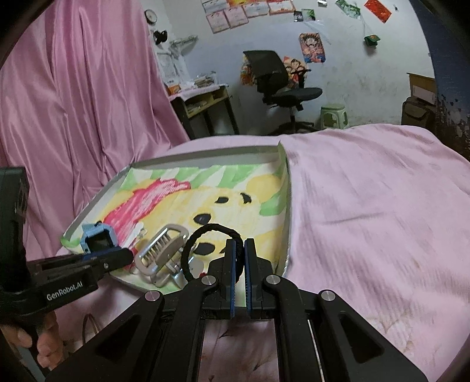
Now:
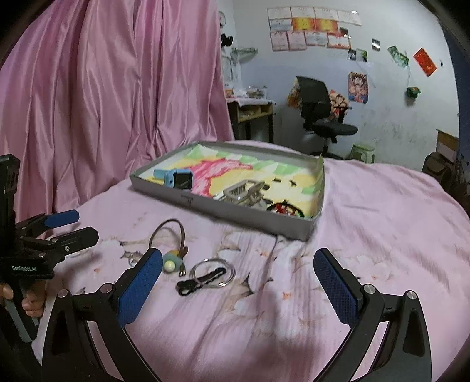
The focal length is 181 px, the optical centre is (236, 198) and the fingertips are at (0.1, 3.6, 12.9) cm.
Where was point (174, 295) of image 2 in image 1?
out of view
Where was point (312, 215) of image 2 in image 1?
[277, 264]
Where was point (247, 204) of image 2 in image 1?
[169, 272]
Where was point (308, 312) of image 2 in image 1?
out of view
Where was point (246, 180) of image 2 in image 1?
[167, 226]
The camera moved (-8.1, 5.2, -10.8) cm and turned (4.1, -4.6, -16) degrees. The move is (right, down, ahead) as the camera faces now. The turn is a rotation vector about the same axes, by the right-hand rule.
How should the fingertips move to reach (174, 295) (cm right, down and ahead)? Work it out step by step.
Same point in image 1: out of view, so can't triangulate
Estimated depth ≈ 14.8 cm
Right of the camera ≈ -6.0 cm
Down from the camera ≈ 9.3 cm
From the fingertips = (right, down, depth) - fingertips = (-6.0, 9.3, 14.8) - (0.1, 3.6, 12.9) = (-6.1, 5.7, 1.9) cm
Would the fingertips close on that exact spot? no
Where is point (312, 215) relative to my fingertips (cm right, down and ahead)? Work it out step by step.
Same point in image 1: (277, 264)
Lens distortion: small
With the camera's turn undone = (277, 264) rotated by (-4.1, 4.6, 16) degrees = (271, 292)
Shift in y = 292 - 215 = 77 px
Pixels from centre = 292 - 198 = 94 px
Depth = (focal length · move down - pixels from centre · move ahead) / shift = (181 · 5.2 - 94 · (-10.8)) / 77 = (941.2 - (-1015.2)) / 77 = 1956.4 / 77 = 25.4 cm
Right of the camera ≈ 11.5 cm
Down from the camera ≈ 2.7 cm
From the fingertips = (right, down, depth) - fingertips = (11.5, 2.7, 25.4) - (0.1, 3.6, 12.9) = (11.4, -0.9, 12.5) cm
Would the fingertips close on that exact spot? no
